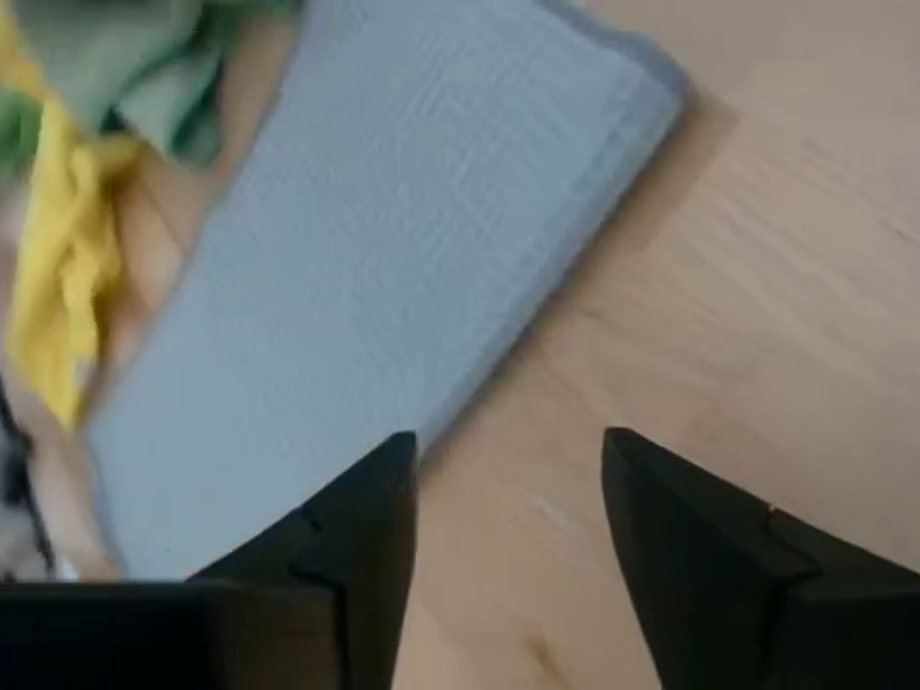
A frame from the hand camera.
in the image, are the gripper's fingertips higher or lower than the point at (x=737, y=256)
lower

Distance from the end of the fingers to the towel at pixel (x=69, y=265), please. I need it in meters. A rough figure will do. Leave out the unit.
0.41

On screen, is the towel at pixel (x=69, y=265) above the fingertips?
yes

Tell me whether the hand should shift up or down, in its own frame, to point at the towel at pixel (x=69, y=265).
down

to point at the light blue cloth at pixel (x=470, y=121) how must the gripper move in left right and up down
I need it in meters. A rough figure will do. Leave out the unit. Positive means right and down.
0.00, -0.05

